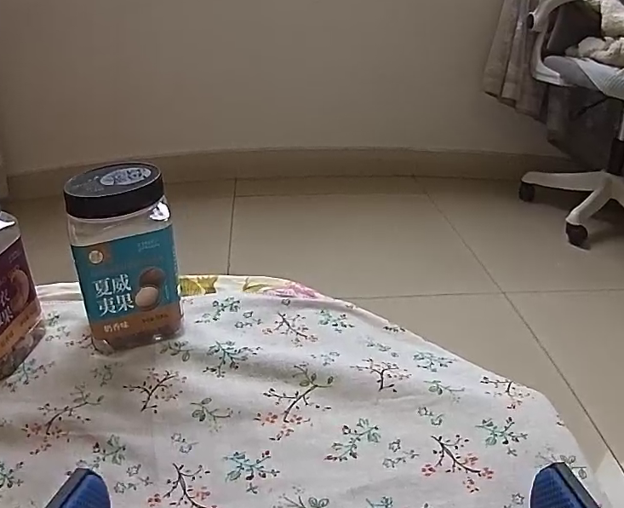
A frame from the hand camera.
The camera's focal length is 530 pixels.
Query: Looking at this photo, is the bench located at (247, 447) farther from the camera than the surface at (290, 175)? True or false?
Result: false
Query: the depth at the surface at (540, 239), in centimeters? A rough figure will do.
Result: 134 centimeters
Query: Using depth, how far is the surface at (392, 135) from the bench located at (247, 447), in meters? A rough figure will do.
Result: 1.46 meters
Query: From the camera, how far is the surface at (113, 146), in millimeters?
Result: 1603 millimeters
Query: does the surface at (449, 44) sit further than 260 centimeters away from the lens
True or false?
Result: false
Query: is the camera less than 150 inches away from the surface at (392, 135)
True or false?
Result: true
